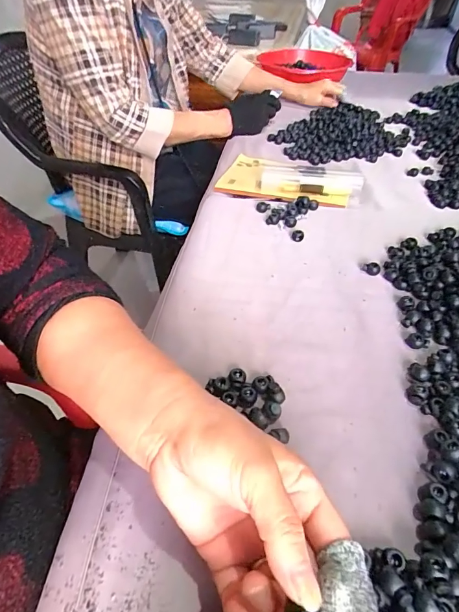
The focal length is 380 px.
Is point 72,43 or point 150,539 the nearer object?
point 150,539

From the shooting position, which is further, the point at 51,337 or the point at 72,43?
the point at 72,43

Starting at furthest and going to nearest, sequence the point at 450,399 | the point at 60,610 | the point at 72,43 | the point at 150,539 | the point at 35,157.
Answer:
the point at 35,157, the point at 72,43, the point at 450,399, the point at 150,539, the point at 60,610

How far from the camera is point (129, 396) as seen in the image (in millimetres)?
235

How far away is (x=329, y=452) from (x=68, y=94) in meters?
0.81

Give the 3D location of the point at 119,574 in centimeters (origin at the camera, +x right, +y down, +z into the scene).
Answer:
(-6.8, 16.6, 23.3)

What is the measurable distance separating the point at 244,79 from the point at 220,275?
28.71 inches

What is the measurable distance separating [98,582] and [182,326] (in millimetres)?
218

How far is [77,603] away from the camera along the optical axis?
220 millimetres

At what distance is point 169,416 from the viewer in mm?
220

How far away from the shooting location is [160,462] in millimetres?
215

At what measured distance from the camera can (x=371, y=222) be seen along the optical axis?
53.0cm

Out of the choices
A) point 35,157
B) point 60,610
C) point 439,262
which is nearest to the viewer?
point 60,610

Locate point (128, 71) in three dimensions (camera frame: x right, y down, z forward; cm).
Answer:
(-19.2, -44.5, 71.5)

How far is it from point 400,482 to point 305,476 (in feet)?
0.35

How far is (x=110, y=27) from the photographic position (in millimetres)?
654

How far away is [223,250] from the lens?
47.8cm

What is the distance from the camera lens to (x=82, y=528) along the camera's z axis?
0.821 feet

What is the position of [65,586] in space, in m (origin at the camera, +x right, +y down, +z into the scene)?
(-0.099, 0.170, 0.228)

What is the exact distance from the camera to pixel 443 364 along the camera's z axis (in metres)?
0.34

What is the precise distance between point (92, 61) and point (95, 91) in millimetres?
43

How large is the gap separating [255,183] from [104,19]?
38.4 cm

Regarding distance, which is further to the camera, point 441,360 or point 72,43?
point 72,43
